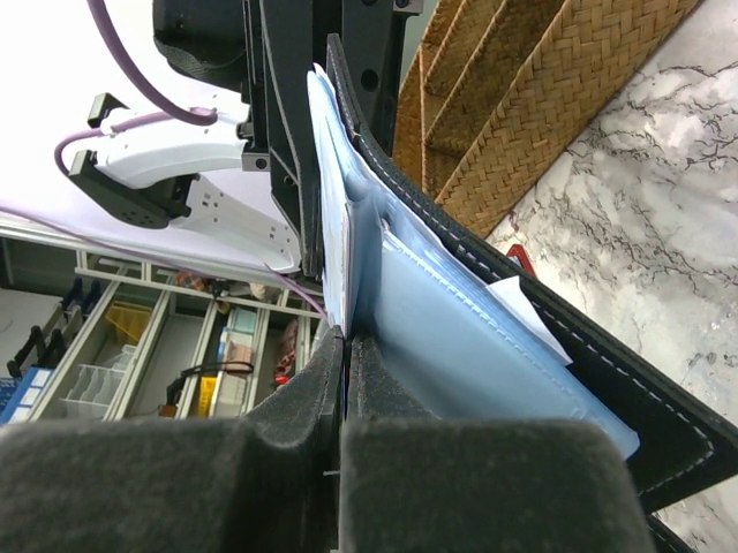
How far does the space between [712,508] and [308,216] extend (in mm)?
194

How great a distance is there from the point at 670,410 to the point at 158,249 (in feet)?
3.30

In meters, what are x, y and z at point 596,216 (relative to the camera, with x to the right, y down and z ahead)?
(0.133, -0.038, 0.267)

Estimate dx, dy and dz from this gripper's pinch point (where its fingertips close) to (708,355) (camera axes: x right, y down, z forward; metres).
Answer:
(0.146, 0.012, 0.037)

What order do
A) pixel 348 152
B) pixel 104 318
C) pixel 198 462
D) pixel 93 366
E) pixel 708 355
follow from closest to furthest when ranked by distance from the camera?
pixel 198 462, pixel 348 152, pixel 708 355, pixel 93 366, pixel 104 318

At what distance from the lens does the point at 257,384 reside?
8.806 ft

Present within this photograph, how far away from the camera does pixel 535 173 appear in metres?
0.32

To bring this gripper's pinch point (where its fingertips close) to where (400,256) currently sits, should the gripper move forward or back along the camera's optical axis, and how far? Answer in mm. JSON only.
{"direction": "back", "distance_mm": 44}

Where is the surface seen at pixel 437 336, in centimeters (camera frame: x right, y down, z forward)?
(1.5, 1.3, 10.4)

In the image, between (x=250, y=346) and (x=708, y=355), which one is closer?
(x=708, y=355)

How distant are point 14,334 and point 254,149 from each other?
3241 mm

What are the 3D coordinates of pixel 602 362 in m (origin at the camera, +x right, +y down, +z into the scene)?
(0.041, 0.015, 0.080)

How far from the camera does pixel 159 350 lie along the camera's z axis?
279.7cm

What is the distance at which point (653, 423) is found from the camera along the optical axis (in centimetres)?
7.7

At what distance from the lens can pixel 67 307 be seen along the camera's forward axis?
284.4cm

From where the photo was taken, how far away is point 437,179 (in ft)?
1.31

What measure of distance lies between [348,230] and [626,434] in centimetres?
7.1

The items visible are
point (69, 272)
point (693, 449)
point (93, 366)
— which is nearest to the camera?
point (693, 449)

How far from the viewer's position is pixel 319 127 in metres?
0.14

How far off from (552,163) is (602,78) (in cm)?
7.2

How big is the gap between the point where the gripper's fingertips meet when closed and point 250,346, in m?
2.84

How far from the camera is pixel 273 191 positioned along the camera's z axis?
22.4 centimetres

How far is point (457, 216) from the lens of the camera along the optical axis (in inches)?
14.37

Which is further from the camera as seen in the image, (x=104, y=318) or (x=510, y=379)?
(x=104, y=318)

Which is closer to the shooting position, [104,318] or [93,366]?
[93,366]

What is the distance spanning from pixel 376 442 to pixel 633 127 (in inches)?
11.08

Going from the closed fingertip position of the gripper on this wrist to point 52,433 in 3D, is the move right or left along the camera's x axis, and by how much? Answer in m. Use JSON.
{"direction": "left", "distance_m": 0.018}
